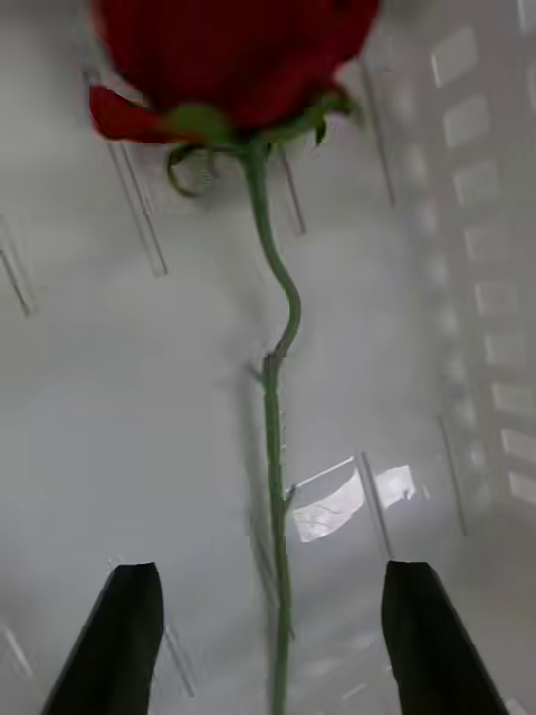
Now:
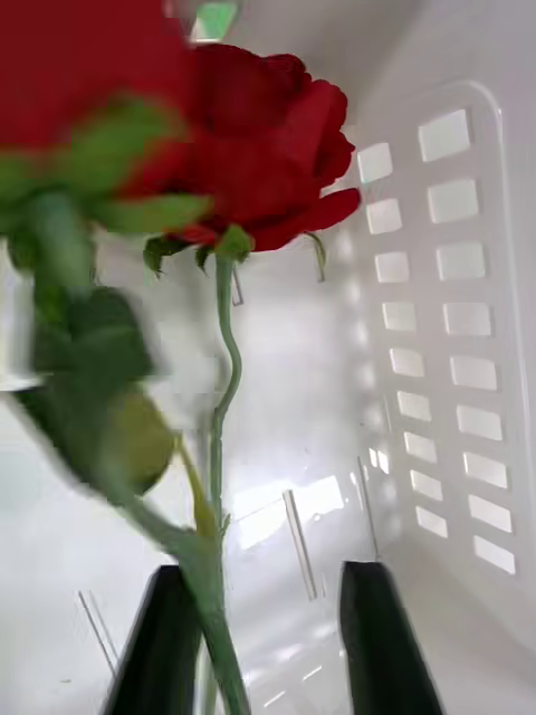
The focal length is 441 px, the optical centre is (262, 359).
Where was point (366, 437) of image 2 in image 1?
[449, 392]
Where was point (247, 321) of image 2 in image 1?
[308, 254]
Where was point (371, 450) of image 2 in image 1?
[454, 408]
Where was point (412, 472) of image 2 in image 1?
[503, 431]
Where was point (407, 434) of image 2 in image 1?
[496, 386]
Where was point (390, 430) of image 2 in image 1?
[476, 383]
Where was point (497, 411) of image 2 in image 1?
out of view
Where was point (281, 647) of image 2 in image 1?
[357, 633]
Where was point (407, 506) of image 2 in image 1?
[497, 473]
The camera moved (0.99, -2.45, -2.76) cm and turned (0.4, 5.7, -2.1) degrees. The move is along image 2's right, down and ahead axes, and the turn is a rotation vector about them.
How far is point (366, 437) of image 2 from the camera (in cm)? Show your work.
Match in image 1: (449, 392)
Lens distortion: small
Without the rotation = (449, 392) rotated by (-0.4, -5.7, 2.1) degrees = (398, 400)
Parallax in y = 400 − 437 = -37 px
Pixels from centre = 400 − 359 = 41 px
Depth = (focal length × move down − pixels from centre × move ahead) ÷ parallax = (441 × (-2.45) − 41 × (-2.76)) ÷ (-37) = (-1080.45 − (-113.16)) ÷ (-37) = -967.29 ÷ (-37) = 26.1 cm
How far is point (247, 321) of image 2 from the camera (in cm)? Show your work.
Match in image 1: (308, 254)
Lens distortion: small
Without the rotation = (308, 254) rotated by (-0.4, -5.7, 2.1) degrees = (268, 259)
Parallax in y = 259 − 321 = -62 px
Pixels from centre = 259 − 359 = -100 px
Depth = (focal length × move down − pixels from centre × move ahead) ÷ parallax = (441 × (-2.45) − (-100) × (-2.76)) ÷ (-62) = (-1080.45 − 276) ÷ (-62) = -1356.45 ÷ (-62) = 21.9 cm
